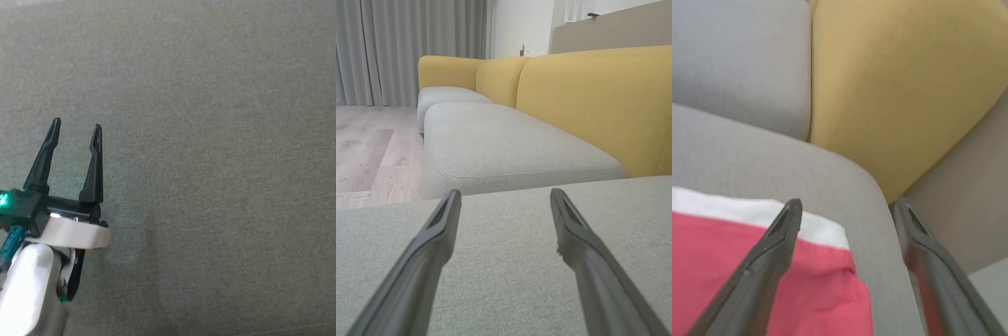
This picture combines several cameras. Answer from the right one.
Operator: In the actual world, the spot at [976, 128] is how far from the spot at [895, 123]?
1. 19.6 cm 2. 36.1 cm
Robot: 1.
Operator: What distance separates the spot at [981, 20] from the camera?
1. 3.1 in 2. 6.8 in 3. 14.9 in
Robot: 3.
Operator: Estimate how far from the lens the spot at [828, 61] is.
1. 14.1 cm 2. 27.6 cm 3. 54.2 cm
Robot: 3.
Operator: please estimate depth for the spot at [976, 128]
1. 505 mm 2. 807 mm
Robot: 1.
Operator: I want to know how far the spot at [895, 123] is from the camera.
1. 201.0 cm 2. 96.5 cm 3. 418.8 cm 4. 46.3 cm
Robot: 4.
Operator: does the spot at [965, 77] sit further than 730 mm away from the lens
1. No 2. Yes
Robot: 1.
